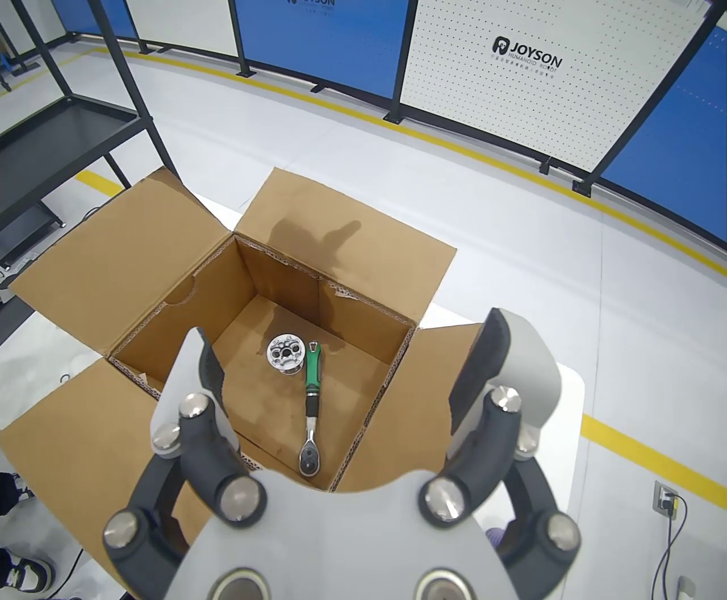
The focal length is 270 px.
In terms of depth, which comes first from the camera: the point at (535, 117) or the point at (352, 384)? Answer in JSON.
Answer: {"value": "point at (352, 384)"}
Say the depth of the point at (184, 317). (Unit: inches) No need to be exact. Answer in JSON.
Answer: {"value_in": 16}
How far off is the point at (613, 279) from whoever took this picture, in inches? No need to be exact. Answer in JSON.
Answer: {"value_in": 57}
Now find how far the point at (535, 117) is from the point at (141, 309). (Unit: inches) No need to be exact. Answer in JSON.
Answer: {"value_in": 90}
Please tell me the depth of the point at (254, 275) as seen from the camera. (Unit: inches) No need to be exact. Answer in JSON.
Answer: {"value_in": 19}
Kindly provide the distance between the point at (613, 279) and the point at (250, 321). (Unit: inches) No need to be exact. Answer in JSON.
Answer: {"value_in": 75}
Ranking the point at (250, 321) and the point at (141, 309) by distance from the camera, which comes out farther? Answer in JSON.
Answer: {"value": "point at (250, 321)"}
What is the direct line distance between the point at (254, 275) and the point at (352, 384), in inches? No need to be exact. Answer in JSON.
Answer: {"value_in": 10}
